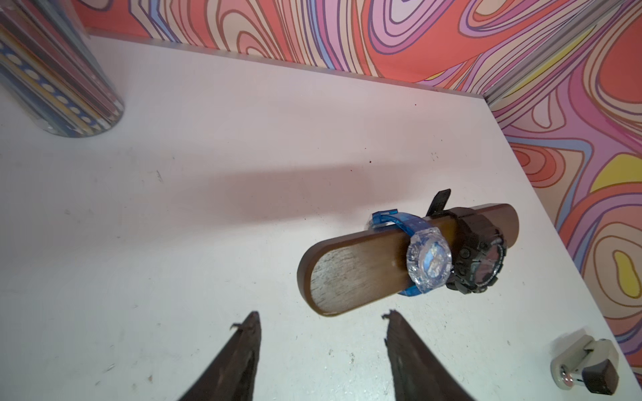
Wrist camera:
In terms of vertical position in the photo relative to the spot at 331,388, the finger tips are further up.
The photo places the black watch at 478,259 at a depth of 183 millimeters.
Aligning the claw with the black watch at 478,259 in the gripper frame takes 128 millimeters right and 38 millimeters down.
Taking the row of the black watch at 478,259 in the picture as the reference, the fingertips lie below it.
